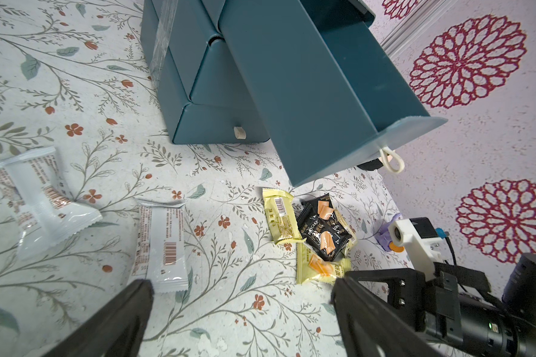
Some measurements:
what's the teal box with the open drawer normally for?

Storing small items

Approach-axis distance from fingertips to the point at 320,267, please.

13.3 centimeters.

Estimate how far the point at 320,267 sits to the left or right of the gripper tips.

Right by 10.1 centimeters.

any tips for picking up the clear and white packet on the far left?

Grip it gently so you don't tear the wrapper or crush what's inside.

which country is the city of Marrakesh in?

Morocco

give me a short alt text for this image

Robot arms over a floral tablecloth with wrapped snacks

